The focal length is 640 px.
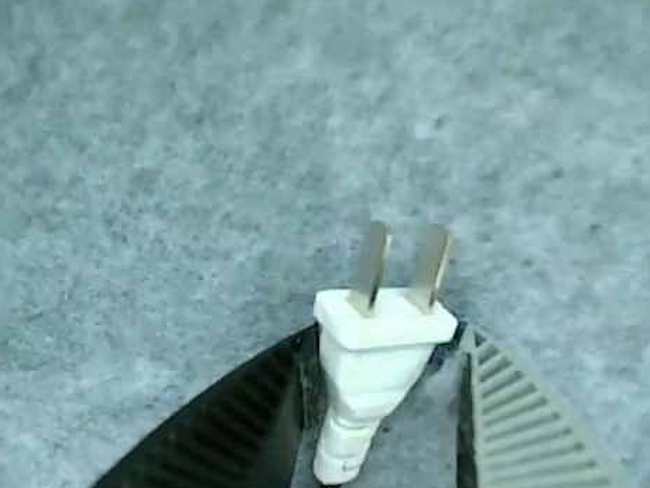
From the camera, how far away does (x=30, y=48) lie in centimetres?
10.6

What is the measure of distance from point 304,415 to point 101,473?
0.04 metres

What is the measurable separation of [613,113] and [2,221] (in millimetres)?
104

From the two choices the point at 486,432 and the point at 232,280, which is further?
the point at 232,280

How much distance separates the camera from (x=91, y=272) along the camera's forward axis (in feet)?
0.38

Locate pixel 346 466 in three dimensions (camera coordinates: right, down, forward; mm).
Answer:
(4, 41, 118)

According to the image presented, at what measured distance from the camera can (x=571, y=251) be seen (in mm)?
106

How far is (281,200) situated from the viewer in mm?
109

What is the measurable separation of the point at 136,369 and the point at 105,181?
1.40 inches

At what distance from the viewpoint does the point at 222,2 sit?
10.1cm

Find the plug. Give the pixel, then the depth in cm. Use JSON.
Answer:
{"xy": [376, 358], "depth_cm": 10.3}

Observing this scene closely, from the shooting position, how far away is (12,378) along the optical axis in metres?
0.12

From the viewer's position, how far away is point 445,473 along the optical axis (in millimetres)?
121

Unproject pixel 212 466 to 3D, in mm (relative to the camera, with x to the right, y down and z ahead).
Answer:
(-16, 32, 92)

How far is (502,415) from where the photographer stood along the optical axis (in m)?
0.10
